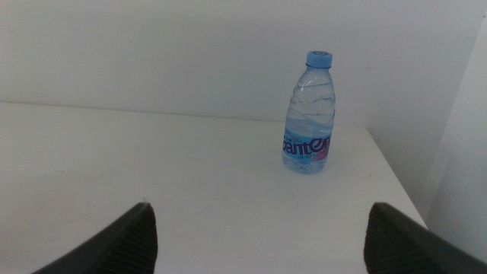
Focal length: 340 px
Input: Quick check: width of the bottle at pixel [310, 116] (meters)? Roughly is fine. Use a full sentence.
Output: The bottle at pixel [310, 116] is approximately 0.06 meters in width.
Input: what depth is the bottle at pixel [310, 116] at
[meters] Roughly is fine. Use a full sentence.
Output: The distance between the lens and the bottle at pixel [310, 116] is 0.45 meters.
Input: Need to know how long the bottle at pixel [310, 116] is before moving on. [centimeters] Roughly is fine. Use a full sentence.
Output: Taking its longest dimension, the bottle at pixel [310, 116] measures about 17 centimeters.
